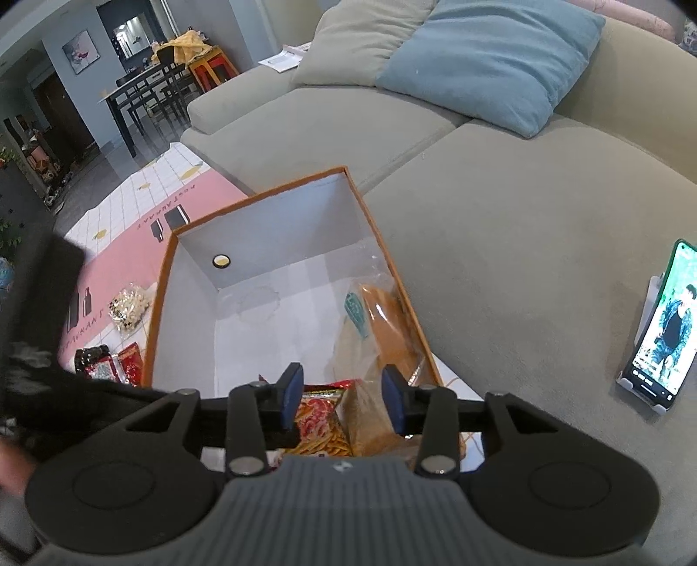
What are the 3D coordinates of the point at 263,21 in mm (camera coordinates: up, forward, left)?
(2054, 1768, 585)

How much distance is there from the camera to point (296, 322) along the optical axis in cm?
35.5

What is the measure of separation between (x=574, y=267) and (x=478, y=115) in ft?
1.172

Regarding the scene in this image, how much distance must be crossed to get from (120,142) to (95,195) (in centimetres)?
160.3

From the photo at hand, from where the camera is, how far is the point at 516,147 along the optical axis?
17.07 inches

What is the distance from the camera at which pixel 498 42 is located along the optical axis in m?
0.431

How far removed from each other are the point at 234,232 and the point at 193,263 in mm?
69

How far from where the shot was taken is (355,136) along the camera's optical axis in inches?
22.76

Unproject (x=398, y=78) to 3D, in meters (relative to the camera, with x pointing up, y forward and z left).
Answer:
(0.482, 0.609, -0.127)

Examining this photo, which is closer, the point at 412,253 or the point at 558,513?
the point at 558,513

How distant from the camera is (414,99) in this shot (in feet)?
2.024

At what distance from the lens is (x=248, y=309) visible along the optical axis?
1.258 ft

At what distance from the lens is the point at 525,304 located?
0.293 metres

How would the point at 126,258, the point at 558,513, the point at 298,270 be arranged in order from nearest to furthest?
1. the point at 558,513
2. the point at 298,270
3. the point at 126,258

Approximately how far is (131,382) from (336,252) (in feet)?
0.991

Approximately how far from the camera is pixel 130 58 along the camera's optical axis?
292.1cm

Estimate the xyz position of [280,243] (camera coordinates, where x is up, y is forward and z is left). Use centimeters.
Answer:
(6.0, 38.2, 7.2)

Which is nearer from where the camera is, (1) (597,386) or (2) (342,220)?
(1) (597,386)

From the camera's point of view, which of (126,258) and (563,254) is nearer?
(563,254)

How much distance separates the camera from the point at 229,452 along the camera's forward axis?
6.0 cm

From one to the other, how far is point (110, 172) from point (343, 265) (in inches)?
135.49

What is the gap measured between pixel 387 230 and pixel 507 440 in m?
0.365

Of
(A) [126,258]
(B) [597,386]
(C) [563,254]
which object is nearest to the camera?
(B) [597,386]
